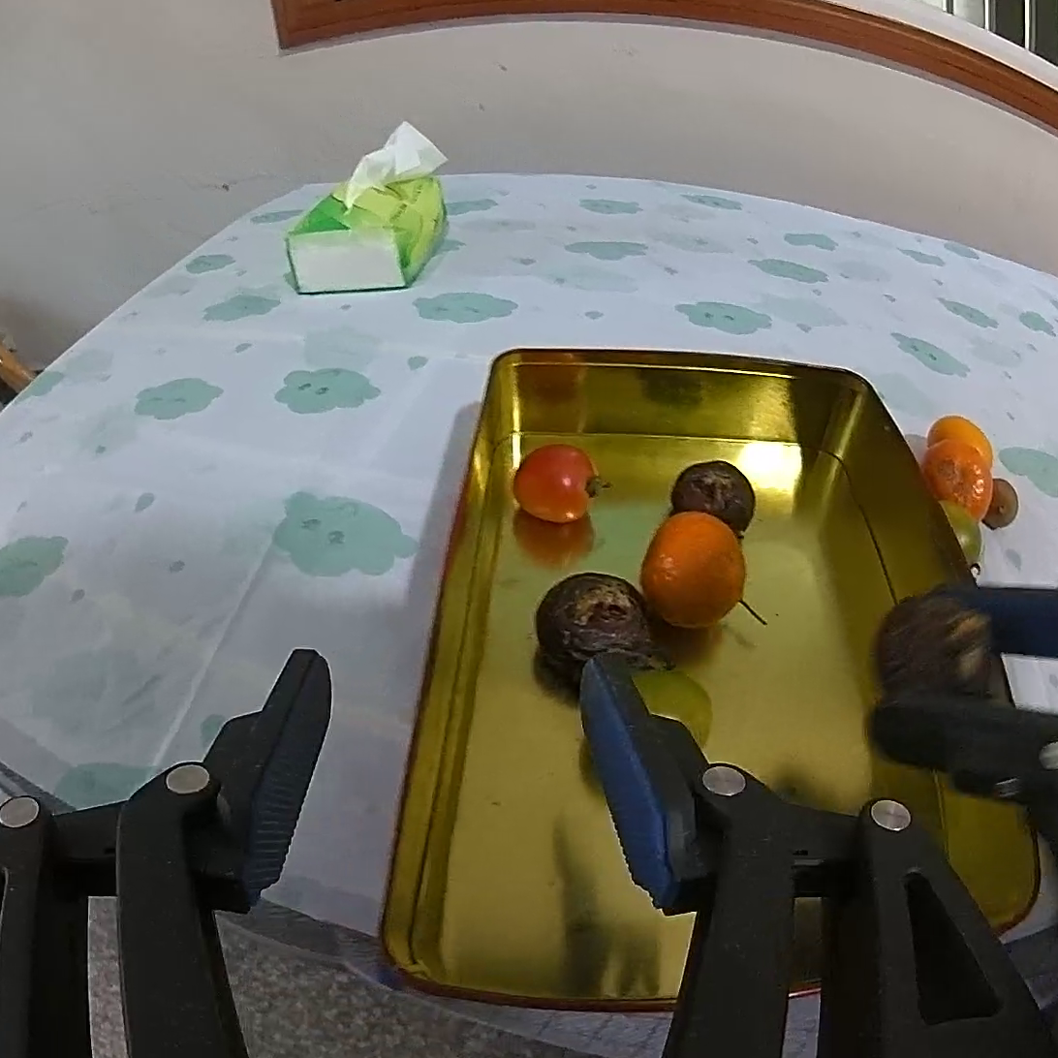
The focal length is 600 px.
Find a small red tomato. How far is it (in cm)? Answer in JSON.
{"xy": [554, 480], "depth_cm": 22.7}
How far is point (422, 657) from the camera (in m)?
0.207
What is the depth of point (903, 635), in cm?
10.5
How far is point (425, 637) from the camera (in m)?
0.212
